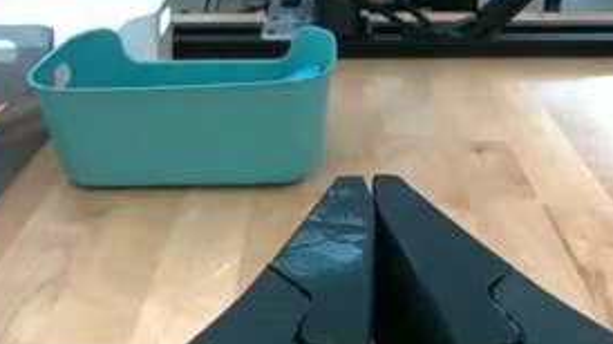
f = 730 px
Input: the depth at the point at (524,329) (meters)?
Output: 0.065m
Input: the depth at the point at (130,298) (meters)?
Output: 0.391m
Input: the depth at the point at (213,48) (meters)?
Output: 0.786m
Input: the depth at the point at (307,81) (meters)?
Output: 0.474m
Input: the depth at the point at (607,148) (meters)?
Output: 0.559m
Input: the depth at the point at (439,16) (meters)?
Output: 0.842m
